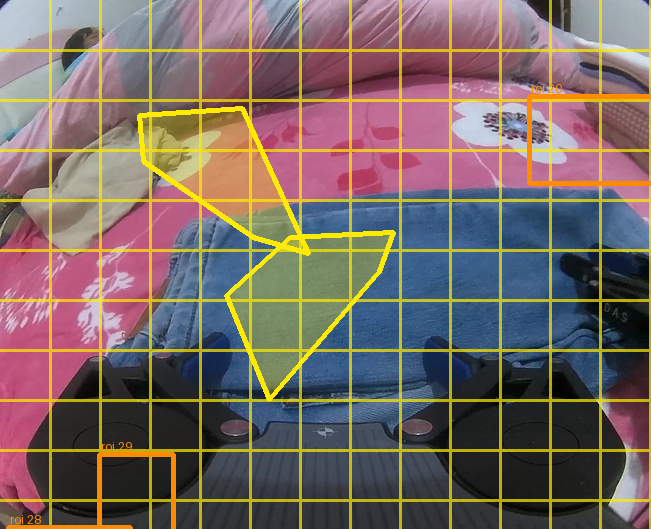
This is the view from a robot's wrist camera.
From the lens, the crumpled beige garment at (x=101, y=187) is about 34.0 cm away.
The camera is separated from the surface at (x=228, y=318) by 16.6 cm.
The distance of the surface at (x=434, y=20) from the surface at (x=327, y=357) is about 63.6 cm.
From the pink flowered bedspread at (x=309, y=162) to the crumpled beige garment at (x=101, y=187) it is 30.3 cm.
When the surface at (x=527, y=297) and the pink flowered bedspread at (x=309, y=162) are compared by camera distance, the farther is the pink flowered bedspread at (x=309, y=162).
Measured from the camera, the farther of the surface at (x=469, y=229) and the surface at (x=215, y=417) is the surface at (x=469, y=229).
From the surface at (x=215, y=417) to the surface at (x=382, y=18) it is 62.8 cm.
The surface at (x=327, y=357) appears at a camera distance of 14.9 cm.
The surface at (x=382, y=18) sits 42.0 cm from the camera.
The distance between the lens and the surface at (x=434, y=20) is 42.4 cm.
